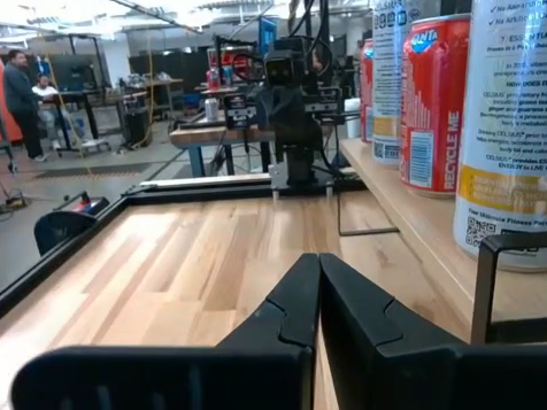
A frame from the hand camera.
**What forward distance along the tool axis separates the fingertips from the white can?**
5.6 cm.

**hmm, the white can... left of my hand or right?**
Right.

